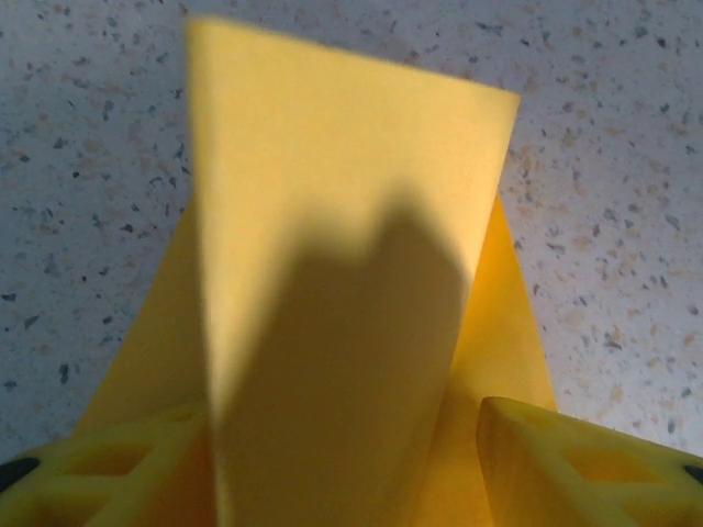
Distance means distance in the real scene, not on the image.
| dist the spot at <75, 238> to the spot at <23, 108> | 3.5 cm |
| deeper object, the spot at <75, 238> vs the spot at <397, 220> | the spot at <75, 238> |
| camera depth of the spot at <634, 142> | 10.2 cm |
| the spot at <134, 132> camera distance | 10.1 cm |
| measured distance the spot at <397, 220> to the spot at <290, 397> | 3.6 cm |
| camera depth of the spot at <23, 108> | 10.2 cm |
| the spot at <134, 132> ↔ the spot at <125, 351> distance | 5.2 cm |
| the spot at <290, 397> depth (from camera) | 7.2 cm |
